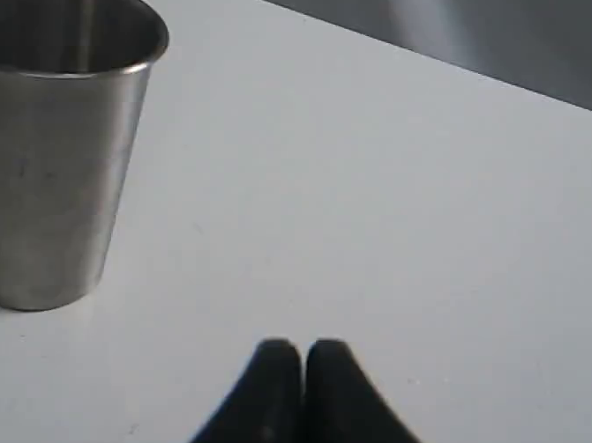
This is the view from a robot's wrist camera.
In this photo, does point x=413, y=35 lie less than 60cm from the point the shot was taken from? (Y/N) N
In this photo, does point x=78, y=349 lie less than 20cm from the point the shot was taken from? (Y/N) N
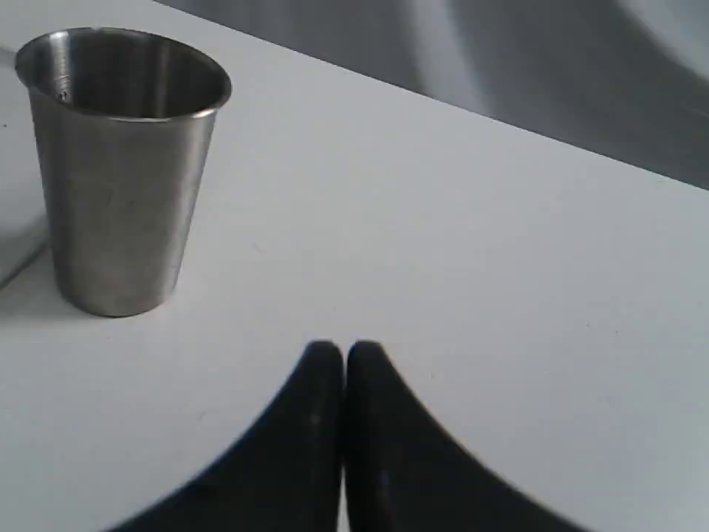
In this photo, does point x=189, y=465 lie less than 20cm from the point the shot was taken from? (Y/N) N
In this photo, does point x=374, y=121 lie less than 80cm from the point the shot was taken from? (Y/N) Y
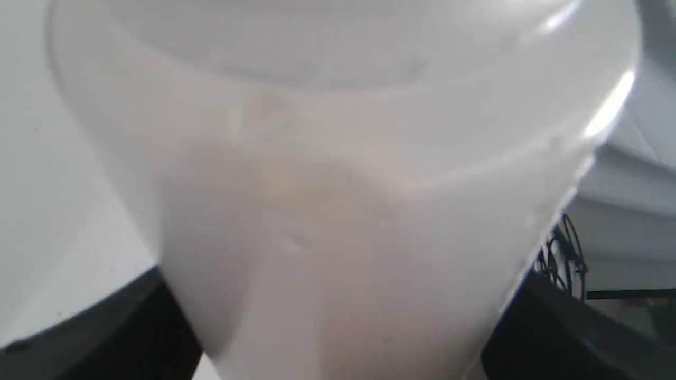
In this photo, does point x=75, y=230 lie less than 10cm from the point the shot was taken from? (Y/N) N
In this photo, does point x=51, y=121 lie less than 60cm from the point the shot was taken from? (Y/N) Y
